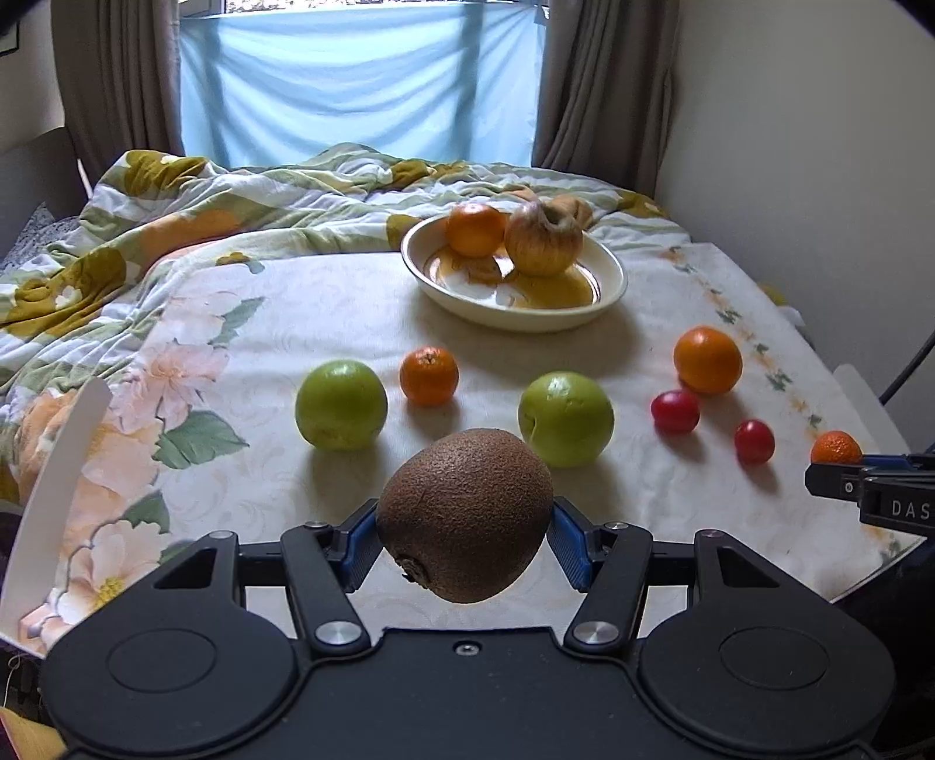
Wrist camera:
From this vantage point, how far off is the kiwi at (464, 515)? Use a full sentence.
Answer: The distance from the camera to the kiwi at (464, 515) is 11.5 cm.
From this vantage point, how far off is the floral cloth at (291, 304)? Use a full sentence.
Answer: The distance from the camera to the floral cloth at (291, 304) is 34.0 cm.
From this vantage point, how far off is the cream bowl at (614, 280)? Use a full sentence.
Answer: The distance from the camera to the cream bowl at (614, 280) is 35.8 cm.
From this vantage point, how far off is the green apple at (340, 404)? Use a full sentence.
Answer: The distance from the camera to the green apple at (340, 404) is 21.6 cm.
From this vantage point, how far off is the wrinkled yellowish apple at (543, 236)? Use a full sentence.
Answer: The distance from the camera to the wrinkled yellowish apple at (543, 236) is 33.9 cm.
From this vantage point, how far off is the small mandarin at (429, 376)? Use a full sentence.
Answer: The distance from the camera to the small mandarin at (429, 376) is 25.7 cm.
